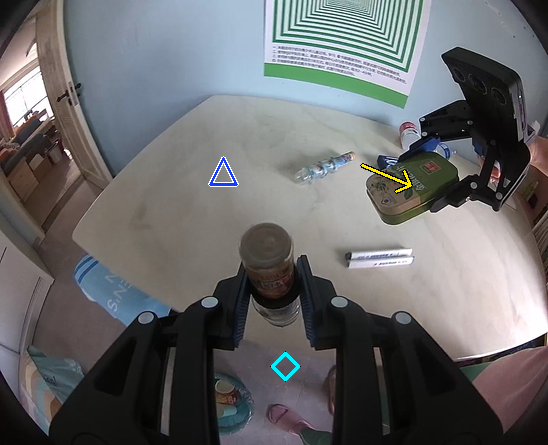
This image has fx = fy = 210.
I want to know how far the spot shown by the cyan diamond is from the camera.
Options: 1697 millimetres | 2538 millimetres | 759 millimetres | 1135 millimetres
759 millimetres

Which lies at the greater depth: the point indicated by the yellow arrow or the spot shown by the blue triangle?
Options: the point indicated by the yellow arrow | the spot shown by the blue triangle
the spot shown by the blue triangle

